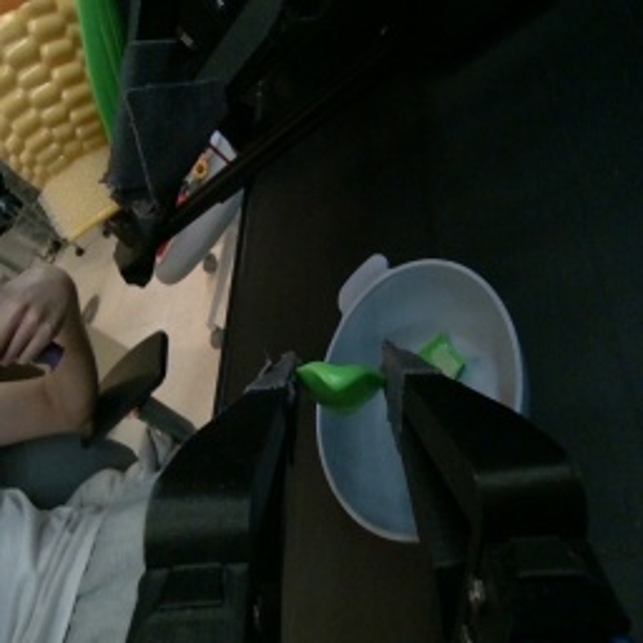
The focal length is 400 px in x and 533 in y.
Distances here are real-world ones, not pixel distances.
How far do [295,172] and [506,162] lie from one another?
0.834ft

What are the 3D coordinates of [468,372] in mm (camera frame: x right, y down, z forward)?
(92, 26, 251)

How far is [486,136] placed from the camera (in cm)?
32.1

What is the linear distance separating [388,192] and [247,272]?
0.590 feet

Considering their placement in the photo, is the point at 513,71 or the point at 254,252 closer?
the point at 513,71

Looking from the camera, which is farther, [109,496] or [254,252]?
[109,496]

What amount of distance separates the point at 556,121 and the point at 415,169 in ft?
0.37

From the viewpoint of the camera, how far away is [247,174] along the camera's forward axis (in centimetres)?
54.4

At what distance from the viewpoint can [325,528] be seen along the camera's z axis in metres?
0.27

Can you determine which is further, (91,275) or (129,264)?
(91,275)

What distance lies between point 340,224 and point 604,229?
218mm

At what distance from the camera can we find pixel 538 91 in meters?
0.31

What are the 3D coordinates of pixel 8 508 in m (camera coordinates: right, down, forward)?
(-0.512, 0.231, 0.636)

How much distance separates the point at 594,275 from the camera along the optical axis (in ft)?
0.76

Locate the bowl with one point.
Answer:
(403, 478)

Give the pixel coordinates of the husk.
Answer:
(340,383)

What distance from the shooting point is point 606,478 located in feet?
0.63

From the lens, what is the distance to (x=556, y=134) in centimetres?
28.3

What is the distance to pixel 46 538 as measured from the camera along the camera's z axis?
637mm
